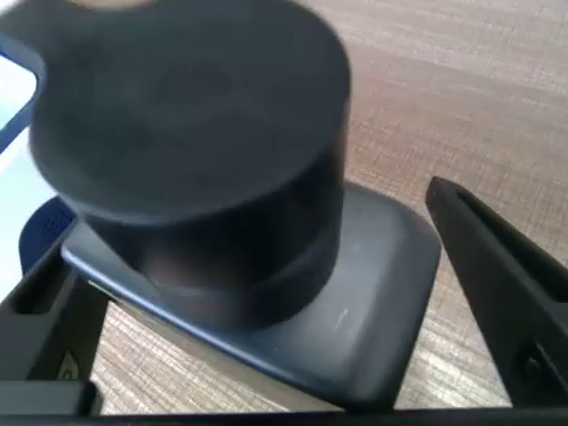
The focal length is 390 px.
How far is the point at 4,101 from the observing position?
0.483 ft

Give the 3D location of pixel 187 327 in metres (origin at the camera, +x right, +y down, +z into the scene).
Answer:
(-0.019, 0.022, 0.073)

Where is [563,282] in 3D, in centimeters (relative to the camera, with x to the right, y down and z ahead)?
(5.6, 1.4, 8.2)

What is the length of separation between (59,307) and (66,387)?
0.020 m

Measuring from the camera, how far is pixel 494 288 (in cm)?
9.2

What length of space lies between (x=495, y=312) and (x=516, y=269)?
1.3cm

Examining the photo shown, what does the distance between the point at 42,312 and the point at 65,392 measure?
0.025 metres

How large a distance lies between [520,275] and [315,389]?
0.050 meters

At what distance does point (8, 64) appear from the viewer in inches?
6.21

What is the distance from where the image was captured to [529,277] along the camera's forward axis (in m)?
0.083

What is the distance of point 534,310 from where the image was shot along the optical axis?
7.9 cm

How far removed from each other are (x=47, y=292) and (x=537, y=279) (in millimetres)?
104

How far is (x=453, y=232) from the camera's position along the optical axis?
110 mm

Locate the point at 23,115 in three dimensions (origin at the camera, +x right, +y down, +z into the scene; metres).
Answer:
(-0.102, -0.038, 0.140)

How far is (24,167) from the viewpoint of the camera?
0.137 meters

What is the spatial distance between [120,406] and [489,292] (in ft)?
0.437

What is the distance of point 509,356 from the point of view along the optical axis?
0.287ft

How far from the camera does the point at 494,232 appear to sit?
0.098 m
